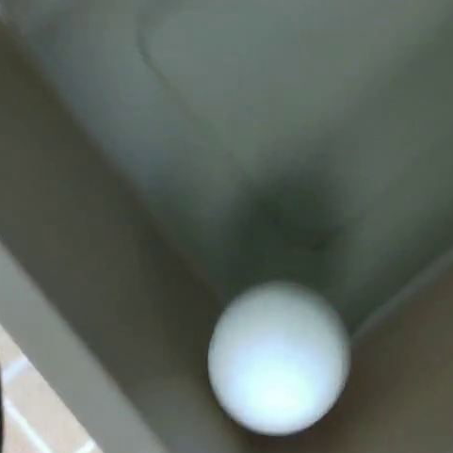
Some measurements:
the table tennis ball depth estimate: 9.2 in
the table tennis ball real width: 1.7 in
